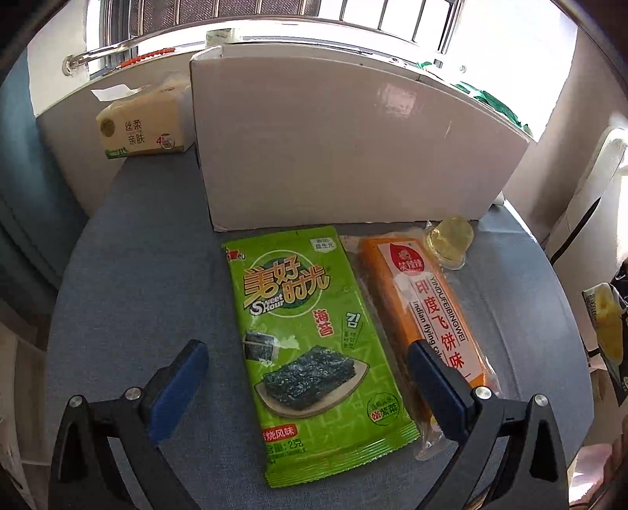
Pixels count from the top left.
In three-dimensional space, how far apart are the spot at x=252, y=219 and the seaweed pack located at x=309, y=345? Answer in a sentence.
The distance is about 0.095 m.
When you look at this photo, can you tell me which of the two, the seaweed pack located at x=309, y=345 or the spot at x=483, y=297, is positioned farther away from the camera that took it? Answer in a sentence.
The spot at x=483, y=297 is more distant.
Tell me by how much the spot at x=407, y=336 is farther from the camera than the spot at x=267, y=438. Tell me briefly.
Estimated 0.041 m.
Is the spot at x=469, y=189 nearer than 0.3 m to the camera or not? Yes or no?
Yes.
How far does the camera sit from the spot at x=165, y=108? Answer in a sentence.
The spot at x=165, y=108 sits about 0.176 m away.
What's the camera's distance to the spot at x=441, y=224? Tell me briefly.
Looks like 0.177 m.
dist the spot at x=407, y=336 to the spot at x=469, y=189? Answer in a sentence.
The distance is about 0.155 m.
